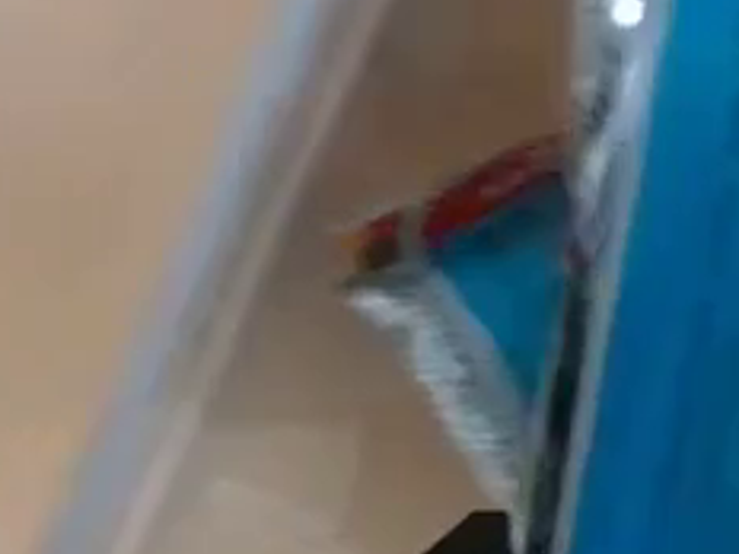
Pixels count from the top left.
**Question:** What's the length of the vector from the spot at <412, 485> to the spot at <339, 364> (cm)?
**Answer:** 2.1 centimeters

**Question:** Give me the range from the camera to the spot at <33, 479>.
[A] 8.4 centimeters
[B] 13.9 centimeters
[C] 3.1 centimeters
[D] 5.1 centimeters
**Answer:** [B] 13.9 centimeters

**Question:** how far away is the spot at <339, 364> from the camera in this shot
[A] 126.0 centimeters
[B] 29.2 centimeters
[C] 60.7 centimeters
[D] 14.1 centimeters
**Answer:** [D] 14.1 centimeters

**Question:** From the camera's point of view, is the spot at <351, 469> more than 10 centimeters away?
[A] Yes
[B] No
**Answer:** [A] Yes

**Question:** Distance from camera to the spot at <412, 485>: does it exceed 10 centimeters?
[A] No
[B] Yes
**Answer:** [B] Yes

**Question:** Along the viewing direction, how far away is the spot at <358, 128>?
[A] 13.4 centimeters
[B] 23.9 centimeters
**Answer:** [A] 13.4 centimeters

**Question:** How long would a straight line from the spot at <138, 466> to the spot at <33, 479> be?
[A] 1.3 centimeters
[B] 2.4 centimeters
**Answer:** [A] 1.3 centimeters

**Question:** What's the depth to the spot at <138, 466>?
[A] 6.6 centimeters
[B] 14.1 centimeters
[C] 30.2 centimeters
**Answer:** [B] 14.1 centimeters

